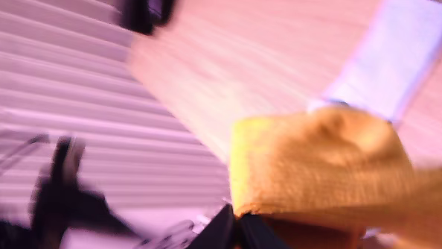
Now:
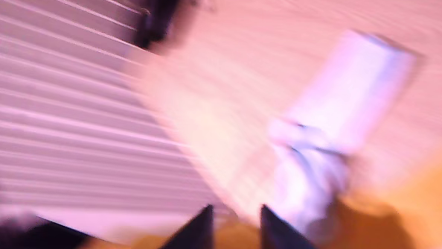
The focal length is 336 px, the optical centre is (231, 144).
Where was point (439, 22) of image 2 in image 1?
out of view
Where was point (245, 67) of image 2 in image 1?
[249, 40]
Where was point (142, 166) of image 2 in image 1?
[140, 157]
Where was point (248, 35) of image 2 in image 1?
[249, 3]
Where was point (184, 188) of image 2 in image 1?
[185, 175]
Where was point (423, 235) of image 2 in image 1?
out of view
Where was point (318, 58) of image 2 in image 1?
[335, 21]
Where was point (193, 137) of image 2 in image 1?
[196, 122]
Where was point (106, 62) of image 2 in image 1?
[92, 48]
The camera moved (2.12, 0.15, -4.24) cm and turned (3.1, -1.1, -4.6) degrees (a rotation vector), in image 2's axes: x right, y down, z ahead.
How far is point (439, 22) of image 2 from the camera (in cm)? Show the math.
In image 1: out of view, so can't triangulate
Depth by eye ≈ 30.2 cm
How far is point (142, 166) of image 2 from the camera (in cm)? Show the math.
In image 1: (140, 157)
Lens distortion: small
With the camera's turn undone = (140, 157) rotated by (-3.1, 1.1, 4.6) degrees = (145, 168)
Shift in x = 145 - 142 = 3 px, too small to triangulate
Depth by eye ≈ 104.6 cm
